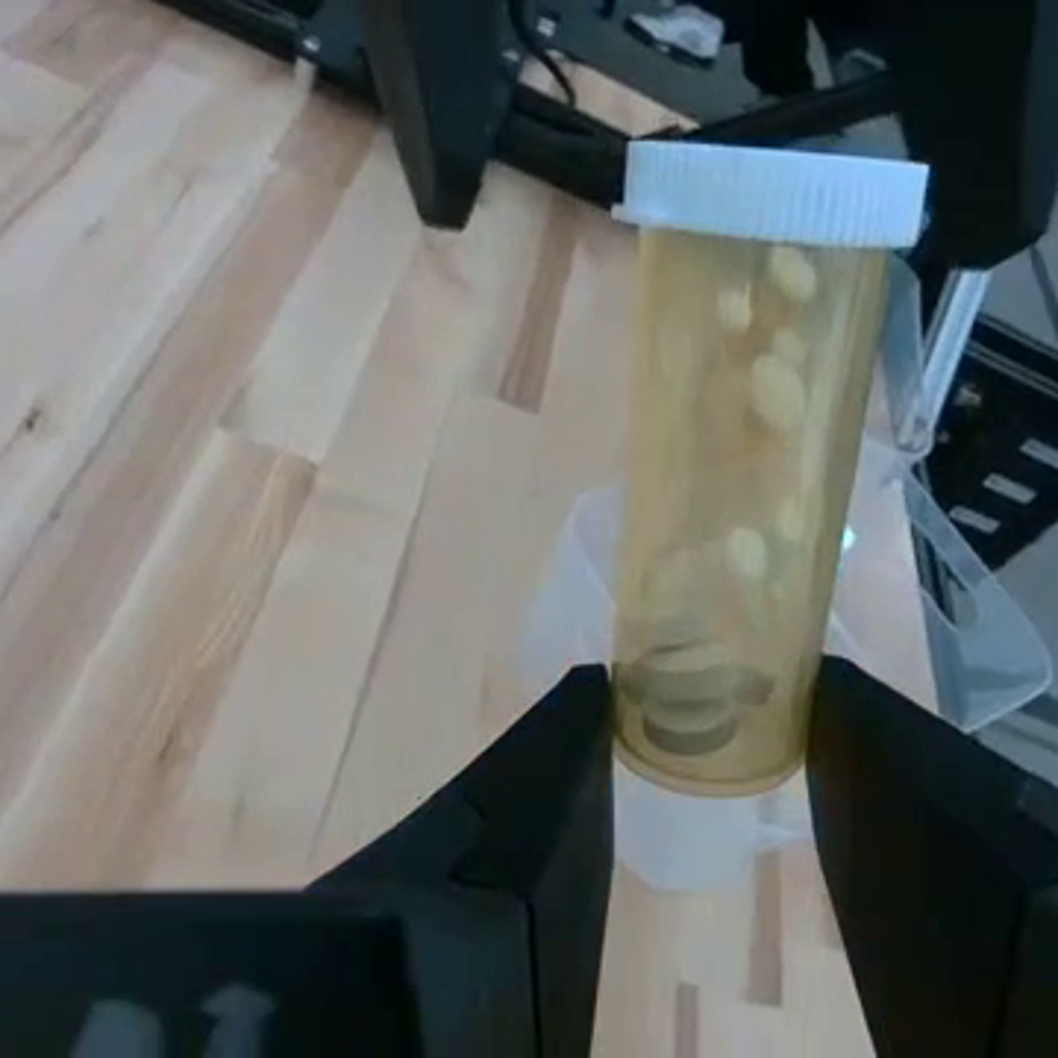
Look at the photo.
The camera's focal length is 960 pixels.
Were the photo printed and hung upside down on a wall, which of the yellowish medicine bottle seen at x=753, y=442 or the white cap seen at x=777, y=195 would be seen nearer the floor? The white cap
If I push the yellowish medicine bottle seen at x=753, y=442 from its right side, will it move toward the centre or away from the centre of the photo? Toward the centre
